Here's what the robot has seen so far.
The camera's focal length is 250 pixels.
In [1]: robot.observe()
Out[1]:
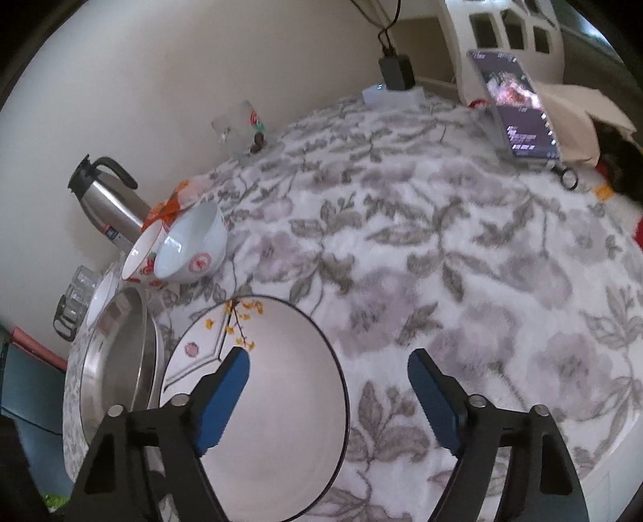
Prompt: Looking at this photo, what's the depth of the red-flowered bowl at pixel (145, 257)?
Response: It's about 27.1 centimeters away.

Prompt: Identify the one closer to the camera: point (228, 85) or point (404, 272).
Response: Point (404, 272) is nearer the lens.

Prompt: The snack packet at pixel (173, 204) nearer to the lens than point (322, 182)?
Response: No

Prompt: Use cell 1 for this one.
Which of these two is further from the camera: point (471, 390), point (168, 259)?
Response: It's point (168, 259).

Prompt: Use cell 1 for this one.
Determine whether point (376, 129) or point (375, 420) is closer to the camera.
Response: Point (375, 420) is the nearer one.

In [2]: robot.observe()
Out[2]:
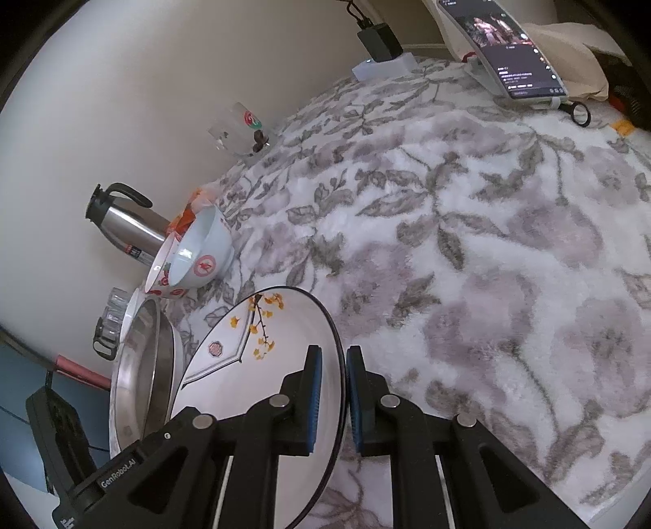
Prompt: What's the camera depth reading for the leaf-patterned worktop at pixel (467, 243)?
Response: Around 13.0 centimeters.

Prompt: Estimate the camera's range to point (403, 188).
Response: 17.7 centimeters or so.

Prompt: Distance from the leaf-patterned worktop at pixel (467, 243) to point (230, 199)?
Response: It comes to 39.5 centimeters.

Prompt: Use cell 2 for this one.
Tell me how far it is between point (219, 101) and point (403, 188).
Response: That's roughly 52.9 centimeters.

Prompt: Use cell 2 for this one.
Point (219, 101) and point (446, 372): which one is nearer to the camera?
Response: Pretty sure it's point (446, 372).

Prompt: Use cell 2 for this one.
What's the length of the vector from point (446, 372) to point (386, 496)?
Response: 7.6 centimeters

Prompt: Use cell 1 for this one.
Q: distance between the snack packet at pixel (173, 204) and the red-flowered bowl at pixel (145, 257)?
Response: 19.7 centimeters or so.

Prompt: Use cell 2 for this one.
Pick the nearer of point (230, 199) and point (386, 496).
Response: Point (386, 496) is nearer.

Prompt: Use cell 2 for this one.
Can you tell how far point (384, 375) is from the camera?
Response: About 13.0 centimeters from the camera.

